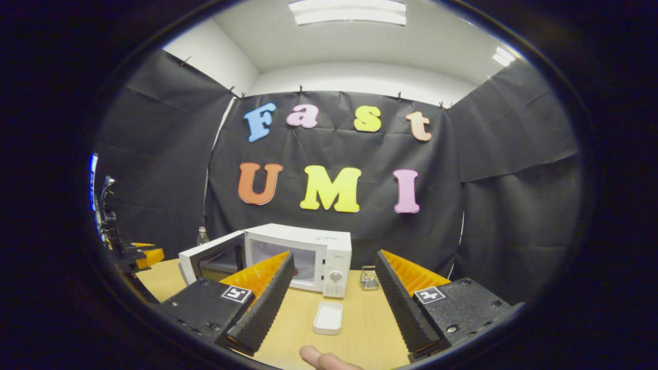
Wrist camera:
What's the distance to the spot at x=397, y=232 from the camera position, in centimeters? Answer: About 89.2 centimeters from the camera.
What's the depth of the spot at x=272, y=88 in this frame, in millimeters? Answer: Close to 1258 millimeters.
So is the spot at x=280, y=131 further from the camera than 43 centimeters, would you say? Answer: Yes
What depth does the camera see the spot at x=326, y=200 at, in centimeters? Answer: About 97.4 centimeters.
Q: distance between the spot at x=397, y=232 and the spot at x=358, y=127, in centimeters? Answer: approx 81.0 centimeters
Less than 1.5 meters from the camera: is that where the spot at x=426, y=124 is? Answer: Yes
